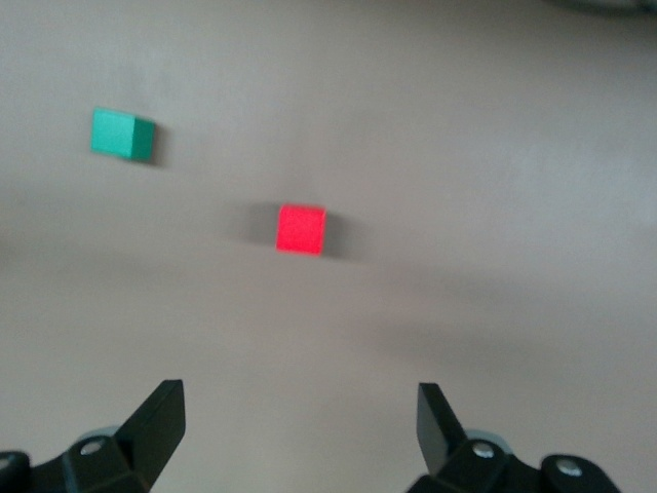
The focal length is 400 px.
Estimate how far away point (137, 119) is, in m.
0.458
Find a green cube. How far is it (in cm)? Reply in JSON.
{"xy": [119, 134], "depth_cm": 45.4}
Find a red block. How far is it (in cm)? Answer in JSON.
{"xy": [302, 223], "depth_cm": 45.9}
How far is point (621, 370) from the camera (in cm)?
56.2
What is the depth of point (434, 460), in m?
0.125
